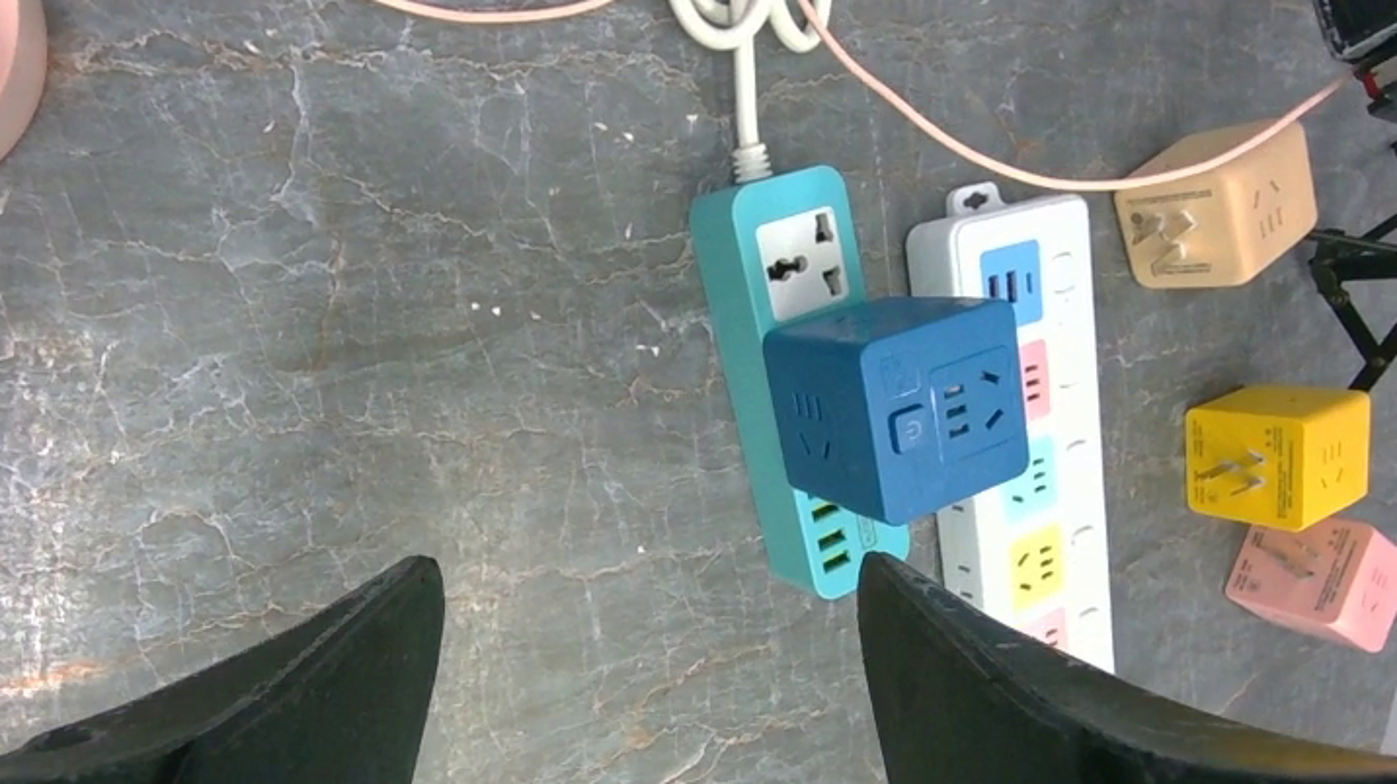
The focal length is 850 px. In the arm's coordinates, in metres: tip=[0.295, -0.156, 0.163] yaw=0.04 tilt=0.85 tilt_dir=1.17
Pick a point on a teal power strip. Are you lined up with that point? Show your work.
Teal power strip: pixel (783, 254)
Spot straight below the gripper: (454, 472)
Error right in the picture ~ 0.110 m
Error up in the picture ~ 0.074 m
Picture right, in the arm's axes = (cos(yaw), sin(yaw)) = (cos(0.04), sin(0.04)) = (0.999, 0.040)
Picture up, in the arm's axes = (-sin(yaw), cos(yaw)) = (-0.040, 0.999)
Move = error right * picture right + error up * picture up = 0.110 * (0.999, 0.040) + 0.074 * (-0.040, 0.999) = (0.107, 0.078) m
Target = tip + move = (0.295, -0.156) + (0.107, 0.078) = (0.402, -0.078) m
Length of the move = sqrt(0.107**2 + 0.078**2) = 0.132 m
Lined up (within 0.02 m)? 0.132 >= 0.02, so no
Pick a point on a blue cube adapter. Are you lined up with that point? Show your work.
Blue cube adapter: pixel (888, 400)
Spot straight below the gripper: (454, 472)
Error right in the picture ~ 0.108 m
Error up in the picture ~ 0.025 m
Picture right, in the arm's axes = (cos(yaw), sin(yaw)) = (cos(0.04), sin(0.04)) = (0.999, 0.040)
Picture up, in the arm's axes = (-sin(yaw), cos(yaw)) = (-0.040, 0.999)
Move = error right * picture right + error up * picture up = 0.108 * (0.999, 0.040) + 0.025 * (-0.040, 0.999) = (0.107, 0.029) m
Target = tip + move = (0.295, -0.156) + (0.107, 0.029) = (0.402, -0.127) m
Length of the move = sqrt(0.107**2 + 0.029**2) = 0.111 m
Lined up (within 0.02 m)? 0.111 >= 0.02, so no
